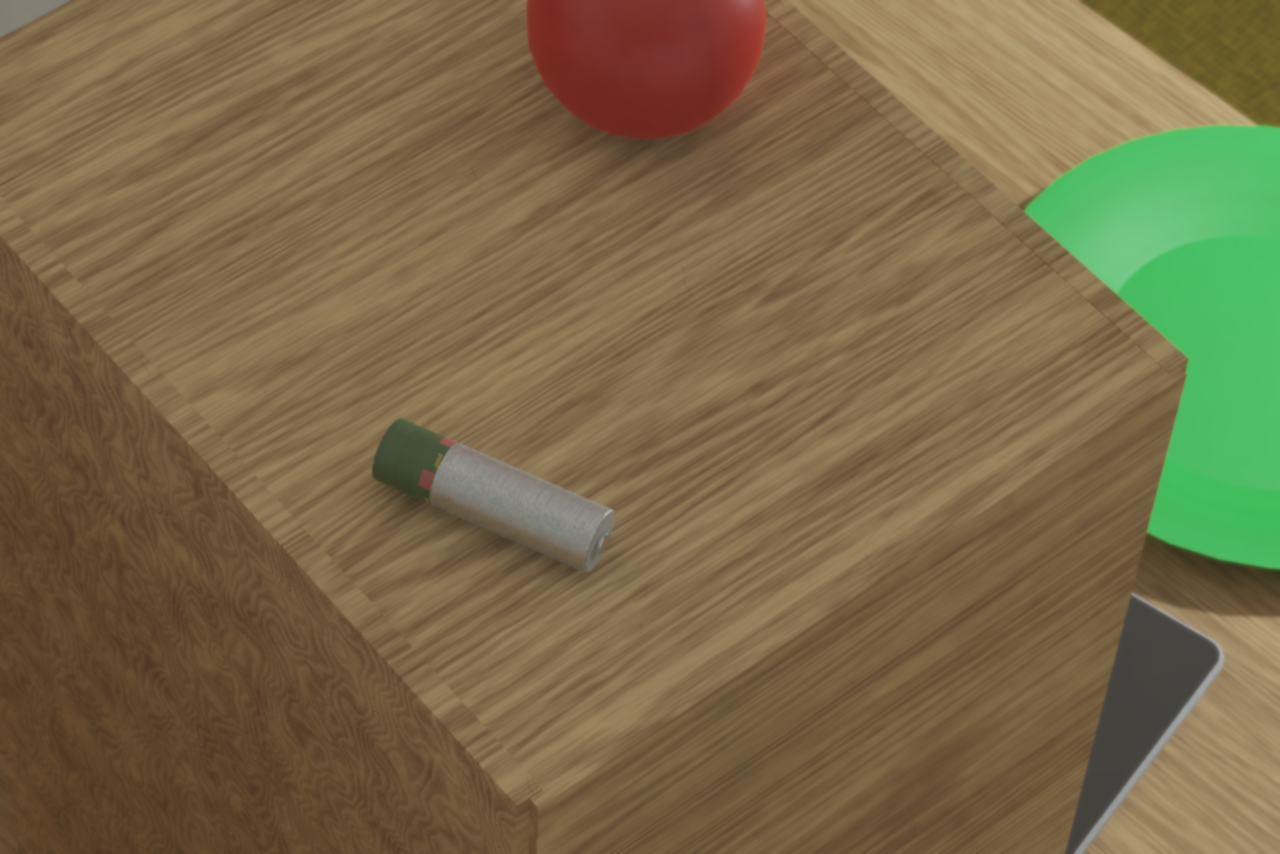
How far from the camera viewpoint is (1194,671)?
5.064 feet

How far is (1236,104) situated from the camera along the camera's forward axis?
2.652m

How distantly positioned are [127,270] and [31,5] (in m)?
0.305

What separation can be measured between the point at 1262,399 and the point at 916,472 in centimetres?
67.1

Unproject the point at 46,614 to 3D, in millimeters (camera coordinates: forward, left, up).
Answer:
(1204, 196, -62)

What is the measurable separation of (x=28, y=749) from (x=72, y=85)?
32.8 cm

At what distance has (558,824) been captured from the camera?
0.946 m

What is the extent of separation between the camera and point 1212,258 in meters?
1.689

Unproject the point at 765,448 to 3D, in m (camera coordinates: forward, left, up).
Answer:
(1.004, -0.035, -0.006)

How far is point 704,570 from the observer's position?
0.978 metres

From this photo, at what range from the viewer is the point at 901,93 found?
1750 mm

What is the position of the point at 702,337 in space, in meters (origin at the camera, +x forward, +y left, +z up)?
(1.027, -0.018, 0.025)

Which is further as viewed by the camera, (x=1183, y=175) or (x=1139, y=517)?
(x=1183, y=175)

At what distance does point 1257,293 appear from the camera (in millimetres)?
1677

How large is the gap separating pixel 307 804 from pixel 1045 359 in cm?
25.4

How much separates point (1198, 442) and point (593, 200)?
0.629 metres

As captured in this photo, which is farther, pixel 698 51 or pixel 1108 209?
pixel 1108 209

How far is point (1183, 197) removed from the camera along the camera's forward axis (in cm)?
170.2

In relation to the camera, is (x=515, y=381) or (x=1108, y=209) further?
(x=1108, y=209)

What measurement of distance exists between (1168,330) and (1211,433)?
0.198 feet

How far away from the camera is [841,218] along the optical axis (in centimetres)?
105.6
